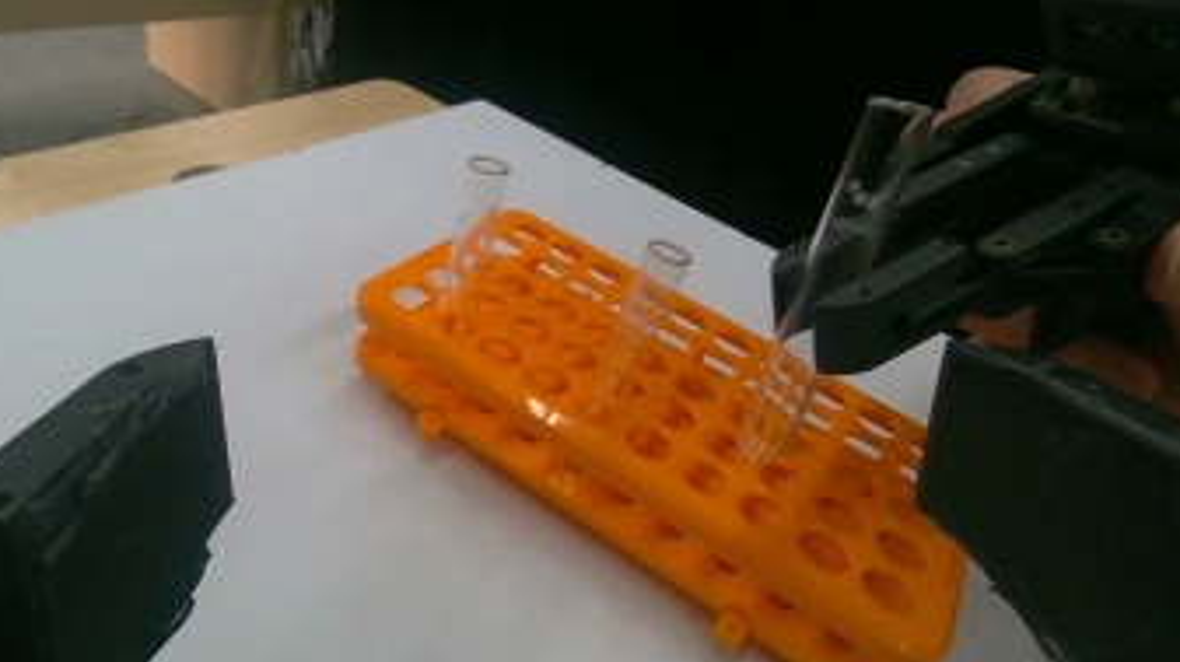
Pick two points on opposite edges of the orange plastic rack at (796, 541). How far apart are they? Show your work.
Physical size ≈ 24.2 cm
Edges: (368, 281), (956, 608)
Size in the image = √((956 - 368)² + (608 - 281)²) = 673 px
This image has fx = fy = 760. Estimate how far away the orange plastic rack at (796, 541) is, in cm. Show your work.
Depth = focal length × physical size / size in the image = 760 × 24.2 / 673 = 27.3 cm
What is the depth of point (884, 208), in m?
0.185
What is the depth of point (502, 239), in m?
0.371
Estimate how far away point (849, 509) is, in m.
0.273
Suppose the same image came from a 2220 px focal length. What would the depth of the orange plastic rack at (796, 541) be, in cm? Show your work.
Depth = focal length × physical size / size in the image = 2220 × 24.2 / 673 = 79.8 cm
